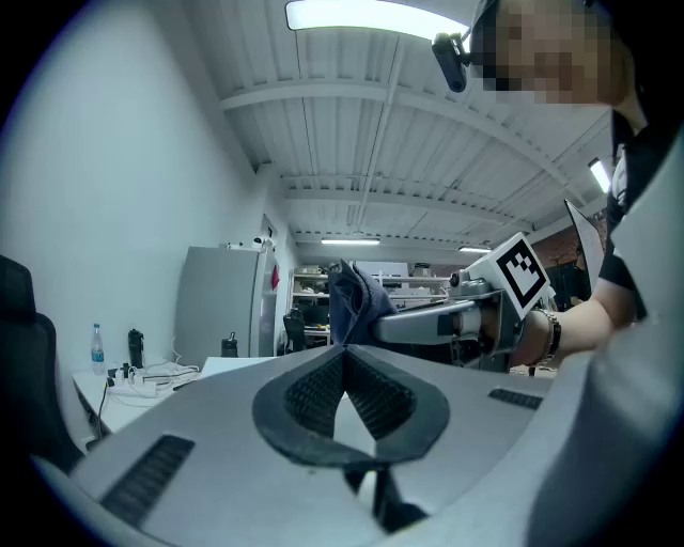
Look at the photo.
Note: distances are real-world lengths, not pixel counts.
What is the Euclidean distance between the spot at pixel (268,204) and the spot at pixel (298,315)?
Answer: 165 cm
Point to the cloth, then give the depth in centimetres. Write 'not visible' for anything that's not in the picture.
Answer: (354,301), 15 cm
